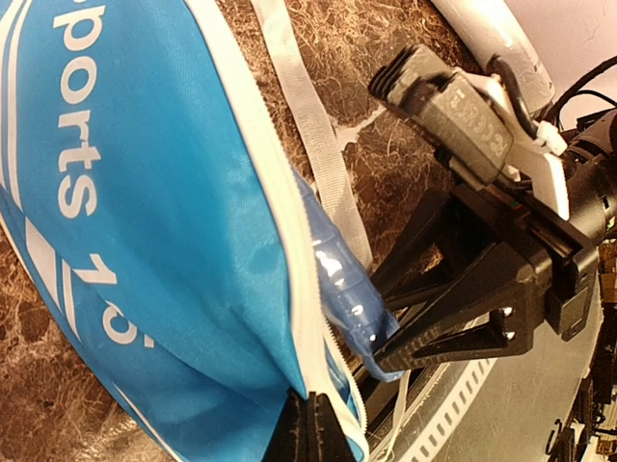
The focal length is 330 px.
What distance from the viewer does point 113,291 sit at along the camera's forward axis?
91 millimetres

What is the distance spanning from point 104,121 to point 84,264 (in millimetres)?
46

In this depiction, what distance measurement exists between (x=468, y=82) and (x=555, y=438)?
0.620m

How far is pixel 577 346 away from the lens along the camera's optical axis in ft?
1.342

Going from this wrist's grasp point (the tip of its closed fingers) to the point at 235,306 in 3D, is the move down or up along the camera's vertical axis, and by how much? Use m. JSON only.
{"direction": "up", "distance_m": 0.036}

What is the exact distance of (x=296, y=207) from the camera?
0.253 feet

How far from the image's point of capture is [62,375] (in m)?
0.107

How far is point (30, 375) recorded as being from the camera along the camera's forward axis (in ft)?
0.326

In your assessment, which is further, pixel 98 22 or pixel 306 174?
pixel 306 174

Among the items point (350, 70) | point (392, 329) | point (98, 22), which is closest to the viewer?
point (98, 22)

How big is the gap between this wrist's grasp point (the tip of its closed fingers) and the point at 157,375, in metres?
0.055

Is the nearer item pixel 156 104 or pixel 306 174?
pixel 156 104

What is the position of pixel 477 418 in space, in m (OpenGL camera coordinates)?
(0.160, -0.168, -0.236)

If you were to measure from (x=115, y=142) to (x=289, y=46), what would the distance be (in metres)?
0.139

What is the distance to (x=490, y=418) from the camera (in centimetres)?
24.7

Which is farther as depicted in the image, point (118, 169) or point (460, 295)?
point (460, 295)

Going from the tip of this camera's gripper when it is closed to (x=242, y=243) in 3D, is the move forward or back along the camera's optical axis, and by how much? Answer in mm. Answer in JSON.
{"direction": "back", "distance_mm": 19}

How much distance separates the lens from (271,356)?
8.1 centimetres

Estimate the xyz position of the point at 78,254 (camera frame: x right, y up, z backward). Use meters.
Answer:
(-0.071, -0.007, -0.089)

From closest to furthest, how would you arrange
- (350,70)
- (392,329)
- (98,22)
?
1. (98,22)
2. (392,329)
3. (350,70)

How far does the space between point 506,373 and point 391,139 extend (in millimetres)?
254

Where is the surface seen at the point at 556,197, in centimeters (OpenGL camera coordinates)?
(10.9, 1.5, -11.1)

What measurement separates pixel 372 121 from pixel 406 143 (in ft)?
0.103

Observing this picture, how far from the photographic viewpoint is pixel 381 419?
0.186 metres

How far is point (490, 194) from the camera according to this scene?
0.138 metres

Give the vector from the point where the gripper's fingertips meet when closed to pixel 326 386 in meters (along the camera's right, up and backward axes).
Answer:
(0.005, 0.011, 0.007)

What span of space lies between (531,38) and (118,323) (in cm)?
64.9
